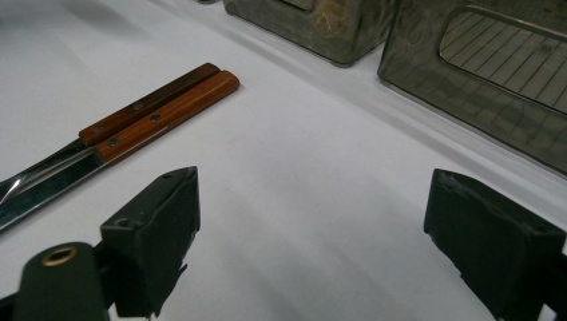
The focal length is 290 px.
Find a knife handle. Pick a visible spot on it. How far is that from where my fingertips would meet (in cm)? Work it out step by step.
Where the fingertips would meet: pixel (306, 177), depth: about 11.2 cm
Knife handle: pixel (99, 131), depth: about 16.9 cm
Forward = object depth - fingertip depth = 16.9 - 11.2 = 5.7 cm
Right of the fingertips: about -11.6 cm
Down from the fingertips: about -2.3 cm
Total distance = sqrt(forward^2 + right^2 + down^2) = sqrt(5.7^2 + (-11.6)^2 + (-2.3)^2) = 13.1 cm
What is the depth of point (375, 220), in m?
0.14
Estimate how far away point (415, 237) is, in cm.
13.5
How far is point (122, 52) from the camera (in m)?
0.24
